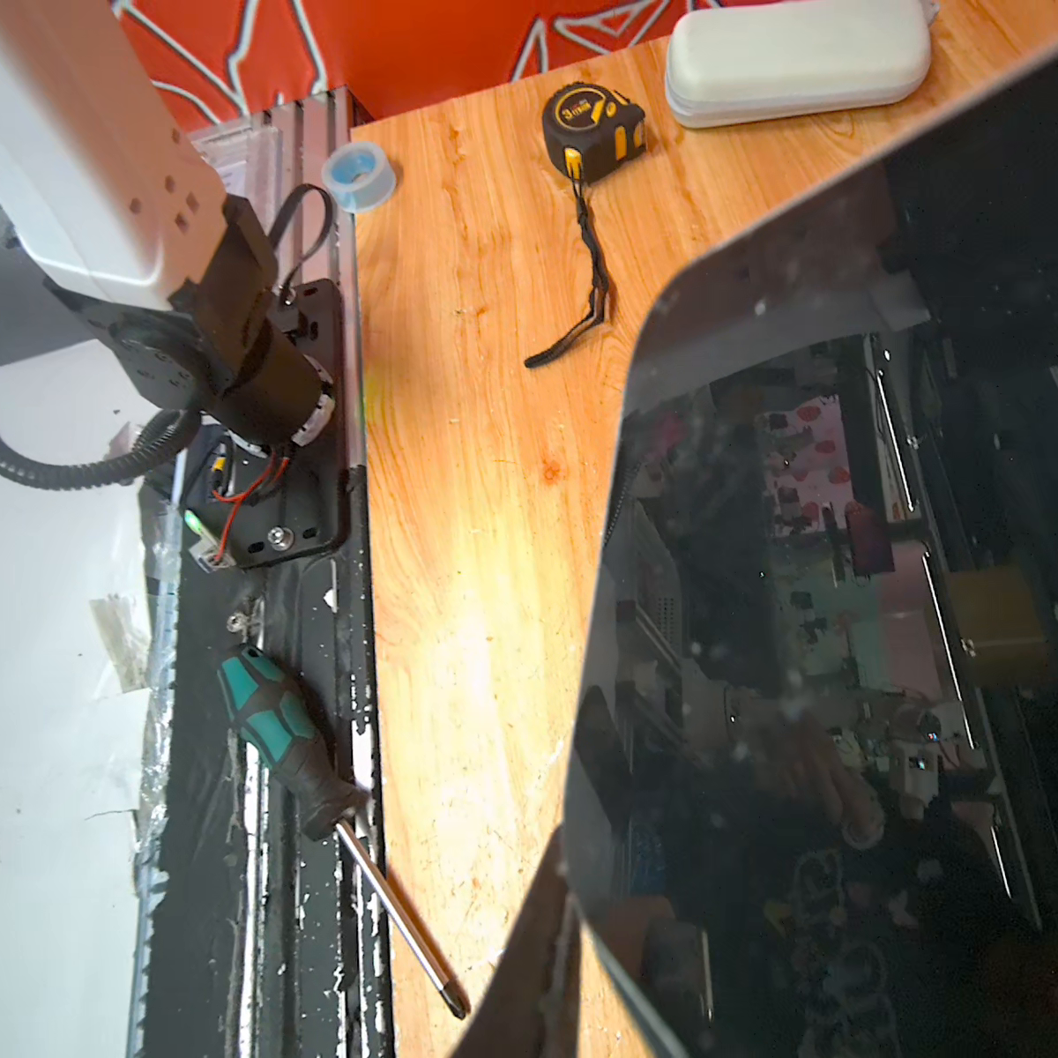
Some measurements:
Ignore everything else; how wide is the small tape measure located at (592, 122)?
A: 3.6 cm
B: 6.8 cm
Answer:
B
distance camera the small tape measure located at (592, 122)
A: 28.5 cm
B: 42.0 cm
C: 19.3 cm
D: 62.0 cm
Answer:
B
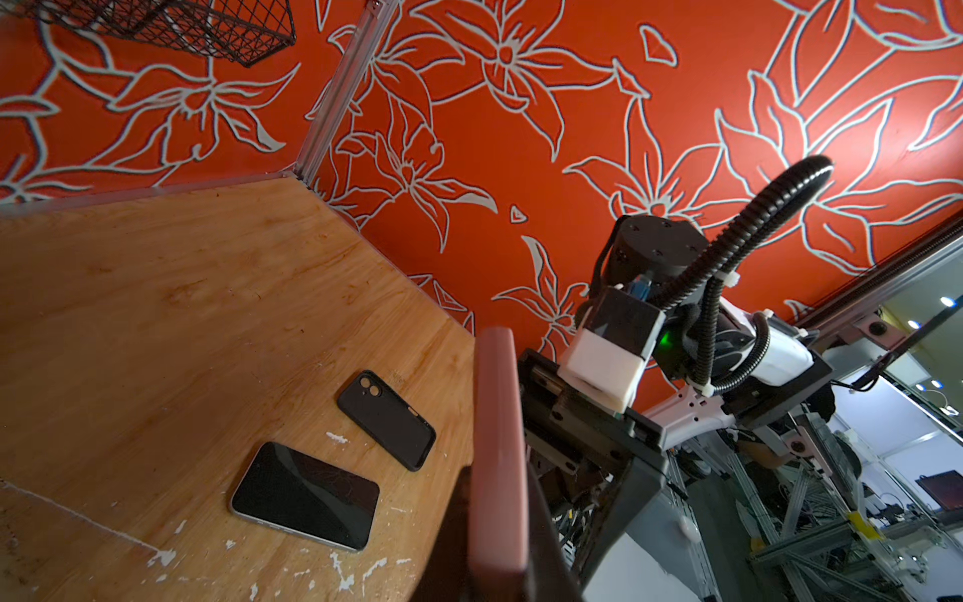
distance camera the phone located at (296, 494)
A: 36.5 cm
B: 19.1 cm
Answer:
A
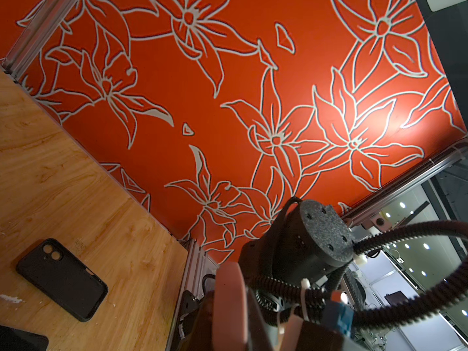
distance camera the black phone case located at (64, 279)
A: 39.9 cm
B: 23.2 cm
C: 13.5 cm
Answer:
A
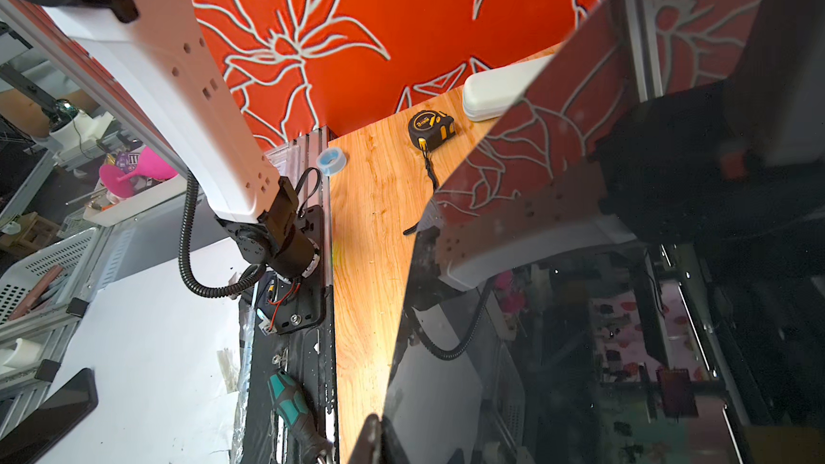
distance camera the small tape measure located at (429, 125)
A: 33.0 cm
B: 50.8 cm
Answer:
B
